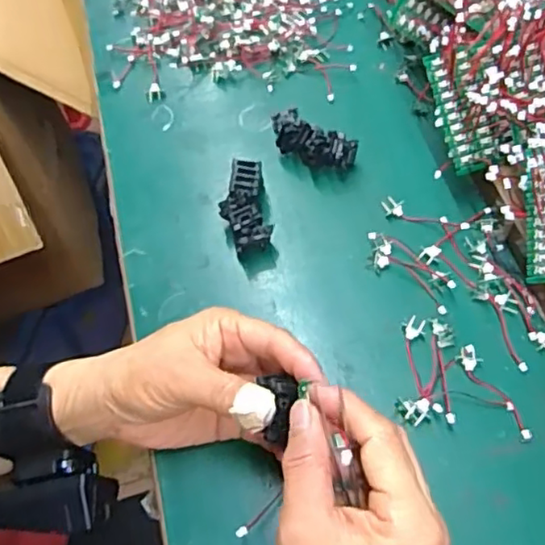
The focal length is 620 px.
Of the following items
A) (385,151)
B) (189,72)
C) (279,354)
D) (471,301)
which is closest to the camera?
(279,354)

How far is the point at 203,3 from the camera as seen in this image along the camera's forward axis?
55.3 centimetres

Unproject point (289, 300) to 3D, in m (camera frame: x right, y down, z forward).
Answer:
(0.012, 0.018, 0.413)

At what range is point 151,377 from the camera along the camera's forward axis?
32.6 cm

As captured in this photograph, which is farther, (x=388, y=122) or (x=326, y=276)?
(x=388, y=122)

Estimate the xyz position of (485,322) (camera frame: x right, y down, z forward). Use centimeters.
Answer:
(13.7, 3.2, 38.6)

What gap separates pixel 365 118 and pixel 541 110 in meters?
0.16

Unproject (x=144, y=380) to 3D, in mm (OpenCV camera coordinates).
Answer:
(-64, 55, 328)

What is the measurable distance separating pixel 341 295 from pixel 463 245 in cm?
9.1

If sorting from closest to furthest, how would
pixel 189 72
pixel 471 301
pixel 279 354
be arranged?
pixel 279 354 < pixel 471 301 < pixel 189 72

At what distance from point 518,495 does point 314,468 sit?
14.7 centimetres

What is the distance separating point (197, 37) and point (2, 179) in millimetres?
211

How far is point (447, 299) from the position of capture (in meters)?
0.40

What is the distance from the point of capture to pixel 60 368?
0.36 meters

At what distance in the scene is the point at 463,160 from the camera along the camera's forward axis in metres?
0.41

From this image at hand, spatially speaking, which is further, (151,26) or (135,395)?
(151,26)

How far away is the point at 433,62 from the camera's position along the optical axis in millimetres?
398

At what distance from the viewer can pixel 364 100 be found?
0.49 m

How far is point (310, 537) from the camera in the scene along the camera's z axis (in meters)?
0.25

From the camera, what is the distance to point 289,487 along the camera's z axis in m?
0.27

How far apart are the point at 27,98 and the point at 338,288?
18.02 inches

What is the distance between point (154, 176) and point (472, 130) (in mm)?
235
